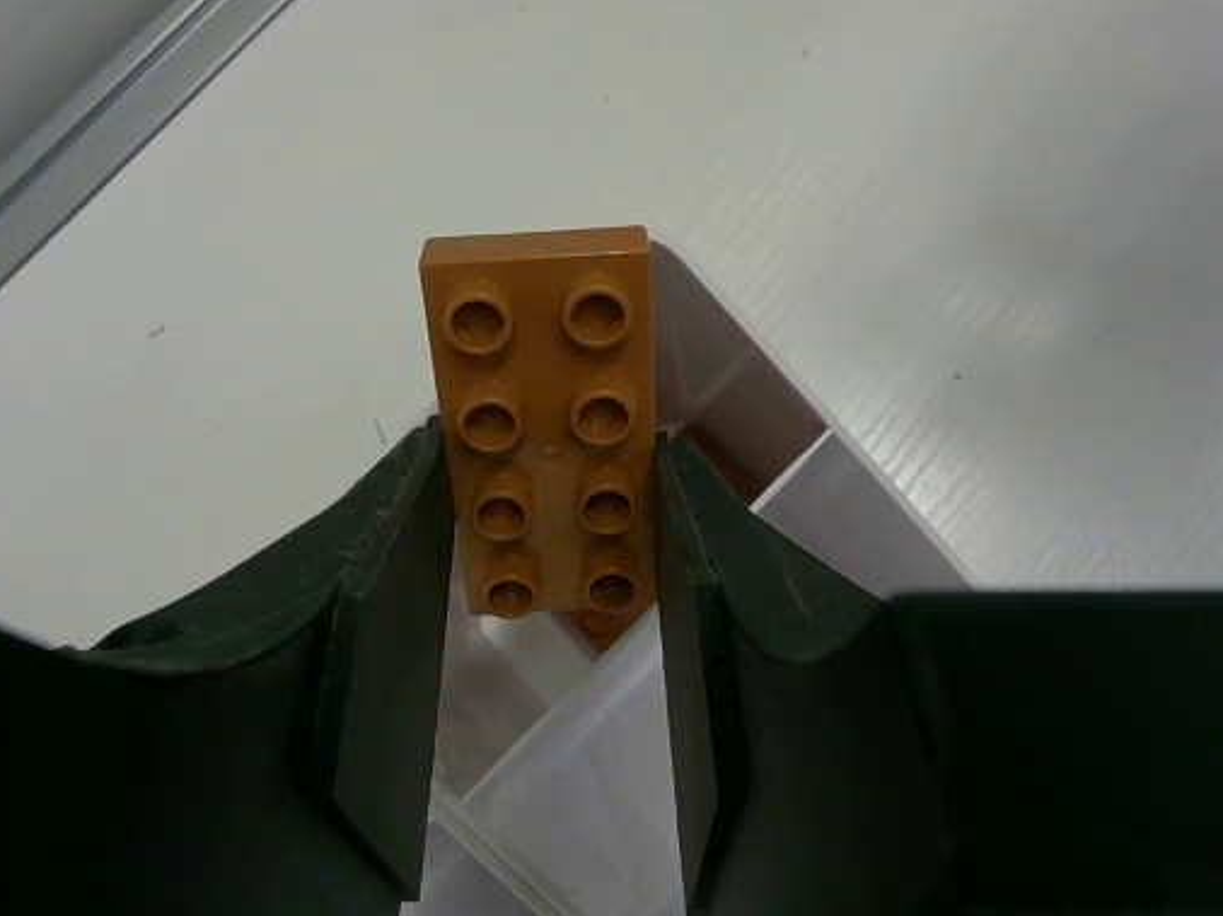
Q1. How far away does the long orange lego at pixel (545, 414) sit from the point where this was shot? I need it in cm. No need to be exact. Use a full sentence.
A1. The long orange lego at pixel (545, 414) is at a depth of 14 cm.

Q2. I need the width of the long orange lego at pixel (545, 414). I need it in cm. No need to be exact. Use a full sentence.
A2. Edge to edge, the long orange lego at pixel (545, 414) spans 3 cm.

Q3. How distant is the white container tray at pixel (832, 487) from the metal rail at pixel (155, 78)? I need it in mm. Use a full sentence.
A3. The vector from the metal rail at pixel (155, 78) to the white container tray at pixel (832, 487) has a length of 317 mm.

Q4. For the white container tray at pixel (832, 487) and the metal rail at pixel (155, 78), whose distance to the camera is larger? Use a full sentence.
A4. Comparing the white container tray at pixel (832, 487) with the metal rail at pixel (155, 78), the object at greater depth is the metal rail.

